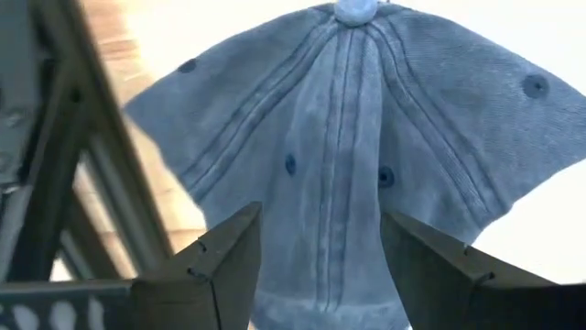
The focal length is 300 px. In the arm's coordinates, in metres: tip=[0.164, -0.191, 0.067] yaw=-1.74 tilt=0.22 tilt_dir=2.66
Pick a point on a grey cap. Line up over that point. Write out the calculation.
Grey cap: pixel (341, 117)
Spot straight below the gripper: (322, 176)
Error right in the picture ≈ 0.007 m
Error up in the picture ≈ 0.024 m
Picture right, in the arm's axes = (cos(yaw), sin(yaw)) = (cos(-1.74), sin(-1.74)) = (-0.168, -0.986)
Picture up, in the arm's axes = (-sin(yaw), cos(yaw)) = (0.986, -0.168)
Move = error right × picture right + error up × picture up = 0.007 × (-0.168, -0.986) + 0.024 × (0.986, -0.168) = (0.022, -0.011) m
Goal = tip + move = (0.164, -0.191) + (0.022, -0.011) = (0.186, -0.202) m
Length of the move = √(0.022² + (-0.011)²) = 0.025 m
Lined up before moving (within 0.02 m)? 0.025 ≥ 0.02, so no
